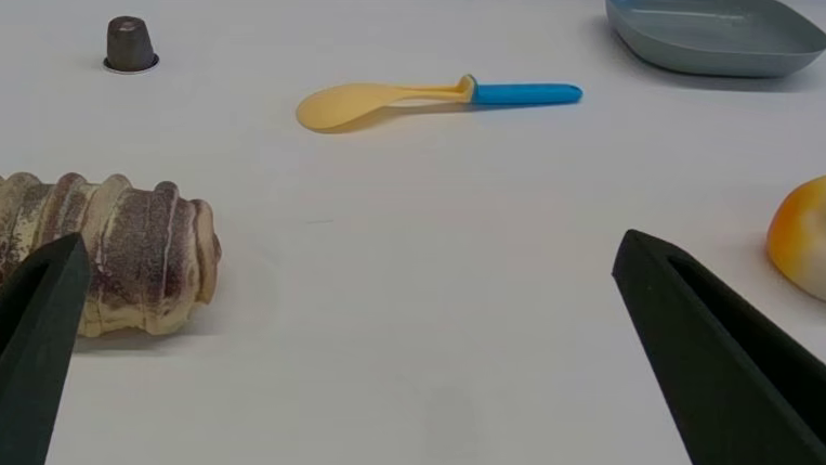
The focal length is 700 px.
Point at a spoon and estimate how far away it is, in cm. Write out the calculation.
Location: (339, 104)
Opposite edges: (295, 111), (548, 83)
Size in the image = √((548 − 295)² + (111 − 83)²) = 255 px
Actual size ≈ 15.5 cm
Distance from the camera = focal length × actual size ÷ size in the image = 700 × 15.5 ÷ 255 = 42.5 cm
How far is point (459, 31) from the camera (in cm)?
50.7
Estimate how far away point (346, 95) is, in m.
0.405
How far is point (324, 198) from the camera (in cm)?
34.0
